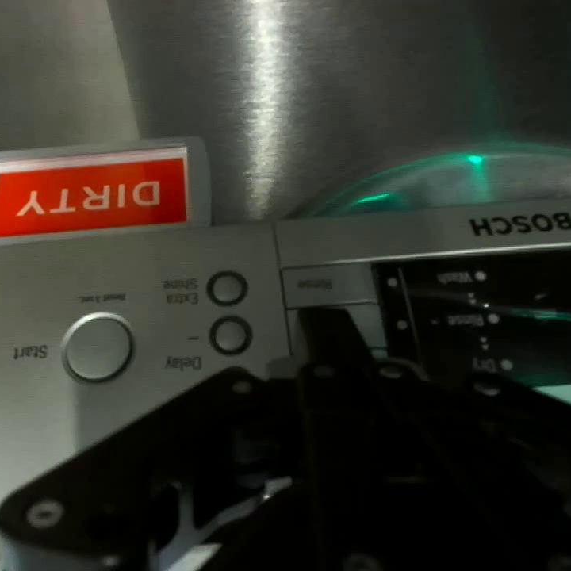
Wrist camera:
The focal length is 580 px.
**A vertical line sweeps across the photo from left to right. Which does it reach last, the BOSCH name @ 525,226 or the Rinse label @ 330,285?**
the BOSCH name

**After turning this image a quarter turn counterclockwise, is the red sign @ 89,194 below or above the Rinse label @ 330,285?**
below

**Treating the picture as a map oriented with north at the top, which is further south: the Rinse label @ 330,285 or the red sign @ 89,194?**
the Rinse label

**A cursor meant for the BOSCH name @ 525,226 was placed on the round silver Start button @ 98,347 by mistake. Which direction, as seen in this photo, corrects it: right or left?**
right

